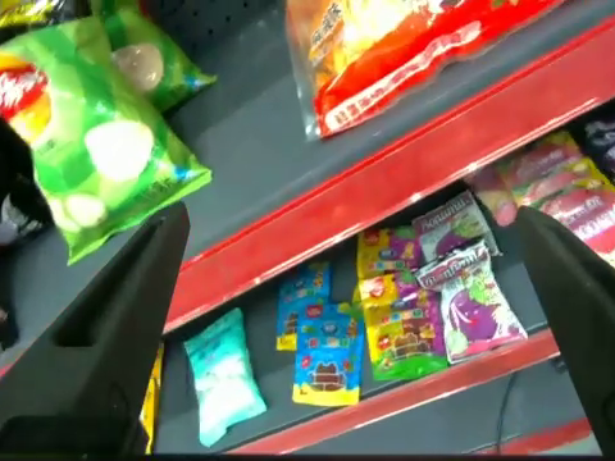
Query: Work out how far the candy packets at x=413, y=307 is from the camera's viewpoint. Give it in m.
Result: Roughly 0.615m from the viewpoint.
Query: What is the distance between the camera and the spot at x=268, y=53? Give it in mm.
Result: I'd say 402mm.
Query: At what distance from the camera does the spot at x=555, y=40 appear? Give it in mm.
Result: Roughly 222mm.
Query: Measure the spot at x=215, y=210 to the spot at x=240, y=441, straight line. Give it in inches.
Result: Somewhere around 20.1in.
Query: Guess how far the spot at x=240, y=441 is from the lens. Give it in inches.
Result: Depth: 26.7in.
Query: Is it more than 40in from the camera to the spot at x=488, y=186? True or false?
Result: false
